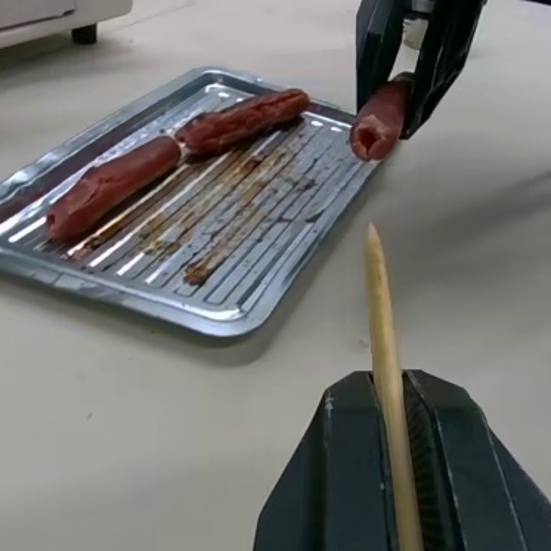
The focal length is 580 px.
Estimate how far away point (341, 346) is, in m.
0.208
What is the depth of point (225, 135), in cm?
29.8
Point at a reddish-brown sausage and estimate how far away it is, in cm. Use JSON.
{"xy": [111, 182], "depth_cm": 24.5}
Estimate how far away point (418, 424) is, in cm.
8.0
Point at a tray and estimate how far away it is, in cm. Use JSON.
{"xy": [238, 219], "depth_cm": 25.8}
